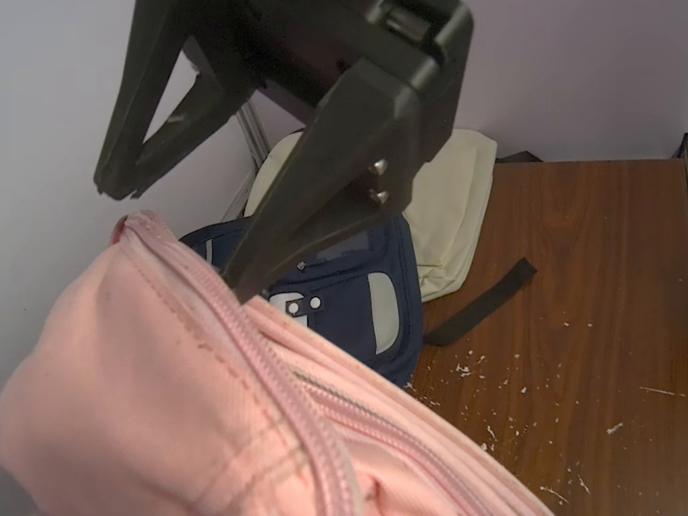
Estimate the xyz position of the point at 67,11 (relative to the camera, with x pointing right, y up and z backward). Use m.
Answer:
(-0.340, 0.282, -0.507)

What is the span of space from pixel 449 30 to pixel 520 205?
583 mm

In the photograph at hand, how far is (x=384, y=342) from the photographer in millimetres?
532

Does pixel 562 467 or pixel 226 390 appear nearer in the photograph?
pixel 226 390

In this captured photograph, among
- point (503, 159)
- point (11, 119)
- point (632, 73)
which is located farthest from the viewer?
point (503, 159)

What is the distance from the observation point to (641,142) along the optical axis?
706mm

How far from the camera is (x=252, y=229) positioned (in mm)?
126

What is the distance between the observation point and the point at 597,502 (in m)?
0.451

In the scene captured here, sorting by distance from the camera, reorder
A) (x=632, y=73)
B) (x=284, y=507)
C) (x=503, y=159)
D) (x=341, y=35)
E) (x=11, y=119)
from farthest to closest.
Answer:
(x=503, y=159) > (x=632, y=73) > (x=11, y=119) > (x=341, y=35) > (x=284, y=507)

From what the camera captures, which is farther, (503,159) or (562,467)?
(503,159)

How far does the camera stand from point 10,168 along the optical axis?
477mm

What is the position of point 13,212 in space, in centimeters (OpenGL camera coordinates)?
(-38.8, 4.9, -48.4)

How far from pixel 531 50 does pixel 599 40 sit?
0.252 ft

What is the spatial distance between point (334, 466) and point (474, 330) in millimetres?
518

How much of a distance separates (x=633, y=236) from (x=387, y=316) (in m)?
0.322

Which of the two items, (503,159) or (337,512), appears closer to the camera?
(337,512)

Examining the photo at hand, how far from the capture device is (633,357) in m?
0.520

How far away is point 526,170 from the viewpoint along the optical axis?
705 mm

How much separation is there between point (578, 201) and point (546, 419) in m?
0.291

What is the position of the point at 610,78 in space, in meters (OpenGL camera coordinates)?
(0.350, 0.226, -0.648)

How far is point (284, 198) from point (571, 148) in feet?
2.386

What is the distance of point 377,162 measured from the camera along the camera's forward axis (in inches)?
5.22

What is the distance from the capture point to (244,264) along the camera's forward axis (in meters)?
0.125
